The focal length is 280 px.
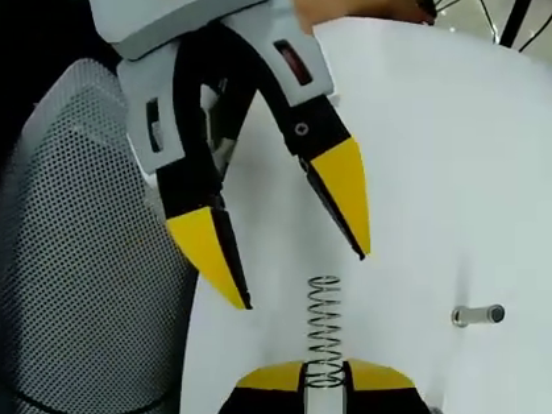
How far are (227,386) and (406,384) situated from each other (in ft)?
0.55

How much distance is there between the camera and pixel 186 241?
0.11 meters

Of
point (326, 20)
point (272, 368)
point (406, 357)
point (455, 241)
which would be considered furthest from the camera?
point (326, 20)

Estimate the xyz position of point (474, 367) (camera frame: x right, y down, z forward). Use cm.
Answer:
(15.0, 12.0, 14.6)

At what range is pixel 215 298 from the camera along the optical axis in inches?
8.67

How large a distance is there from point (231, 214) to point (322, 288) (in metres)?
0.10

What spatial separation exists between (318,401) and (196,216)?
16.2cm

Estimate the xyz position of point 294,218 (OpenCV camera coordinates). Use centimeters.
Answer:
(1.5, 0.9, 23.3)

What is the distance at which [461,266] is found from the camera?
183 mm

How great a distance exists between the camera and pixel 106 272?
17.9 cm

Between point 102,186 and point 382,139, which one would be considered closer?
point 102,186

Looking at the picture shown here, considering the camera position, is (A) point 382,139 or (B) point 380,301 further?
(A) point 382,139

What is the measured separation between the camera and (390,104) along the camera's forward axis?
10.33 inches

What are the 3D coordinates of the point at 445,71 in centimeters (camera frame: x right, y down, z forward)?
(20.1, -17.8, 27.1)

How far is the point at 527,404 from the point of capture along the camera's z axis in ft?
0.37

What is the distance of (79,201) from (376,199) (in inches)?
9.20

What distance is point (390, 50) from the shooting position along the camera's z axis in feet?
0.99

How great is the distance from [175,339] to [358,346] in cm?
16.4

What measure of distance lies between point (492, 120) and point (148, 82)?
31.9 centimetres

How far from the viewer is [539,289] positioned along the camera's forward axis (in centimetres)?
15.3

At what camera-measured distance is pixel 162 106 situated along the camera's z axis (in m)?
0.10

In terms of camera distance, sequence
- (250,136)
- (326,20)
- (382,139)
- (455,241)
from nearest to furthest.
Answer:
(455,241) → (382,139) → (250,136) → (326,20)

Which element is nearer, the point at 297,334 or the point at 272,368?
the point at 272,368
